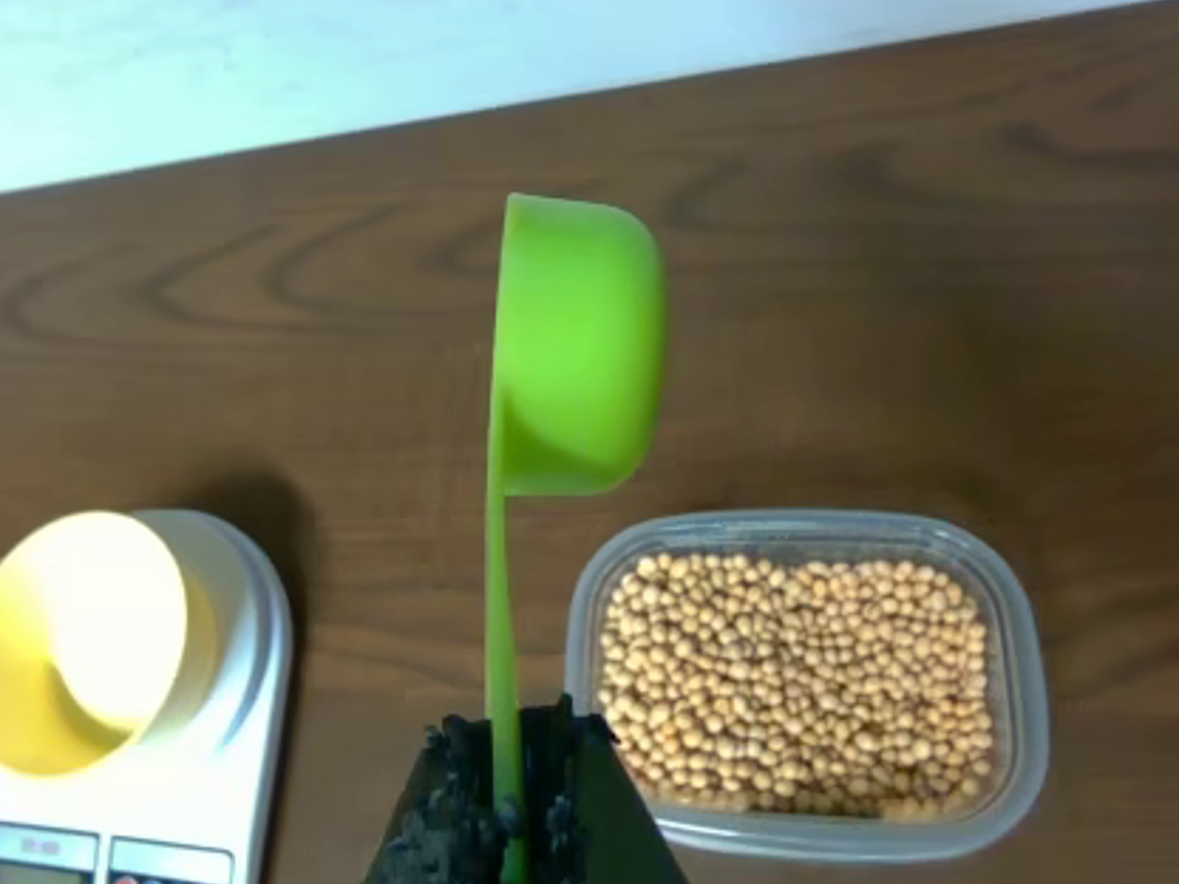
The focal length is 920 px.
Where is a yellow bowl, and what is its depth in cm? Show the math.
Pixel: (89, 644)
Endpoints: (26, 538), (127, 747)
Apparent size = √((127 − 26)² + (747 − 538)²) = 232 px
True size ≈ 10.9 cm
Depth = focal length × true size ÷ apparent size = 920 × 10.9 ÷ 232 = 43.2 cm
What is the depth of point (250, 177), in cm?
59.8
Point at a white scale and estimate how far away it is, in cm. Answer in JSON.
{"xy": [120, 848], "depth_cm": 42.9}
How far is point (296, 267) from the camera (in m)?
0.56
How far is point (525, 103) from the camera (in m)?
0.55
